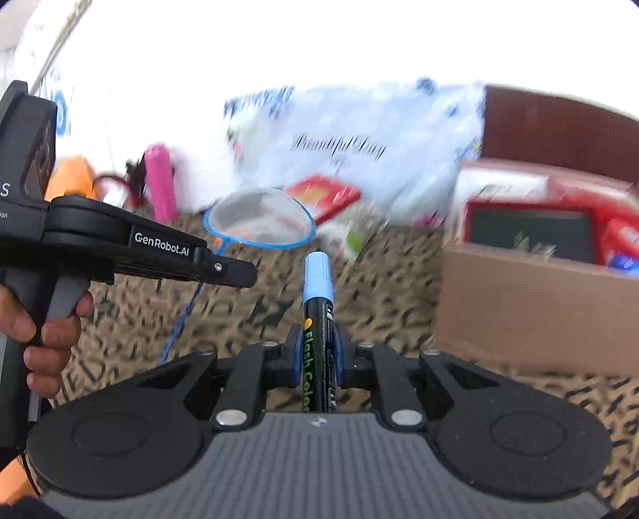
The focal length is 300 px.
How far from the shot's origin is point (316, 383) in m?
0.107

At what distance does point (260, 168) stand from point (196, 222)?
0.600 ft

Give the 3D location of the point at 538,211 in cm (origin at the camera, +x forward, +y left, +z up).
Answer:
(22.0, -20.1, 4.6)

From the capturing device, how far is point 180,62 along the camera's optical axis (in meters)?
0.525

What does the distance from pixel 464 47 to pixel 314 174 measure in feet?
1.172

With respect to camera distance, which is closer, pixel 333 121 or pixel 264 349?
pixel 264 349

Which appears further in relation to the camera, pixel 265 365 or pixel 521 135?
pixel 521 135

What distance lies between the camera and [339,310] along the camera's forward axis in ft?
1.042

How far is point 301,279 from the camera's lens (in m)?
0.379

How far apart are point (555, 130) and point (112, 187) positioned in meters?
1.179

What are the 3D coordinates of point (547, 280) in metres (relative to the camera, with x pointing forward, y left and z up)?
(0.163, -0.157, -0.013)

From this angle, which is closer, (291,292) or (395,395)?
(395,395)

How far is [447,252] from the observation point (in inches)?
7.72

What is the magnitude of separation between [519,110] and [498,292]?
1.097ft

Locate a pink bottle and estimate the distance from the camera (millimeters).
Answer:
(159, 179), 623 millimeters

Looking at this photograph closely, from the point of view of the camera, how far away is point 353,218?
43.0 cm

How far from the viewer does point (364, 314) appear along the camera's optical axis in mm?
306

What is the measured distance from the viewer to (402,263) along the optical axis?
38.3 cm

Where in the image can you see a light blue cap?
(318, 280)
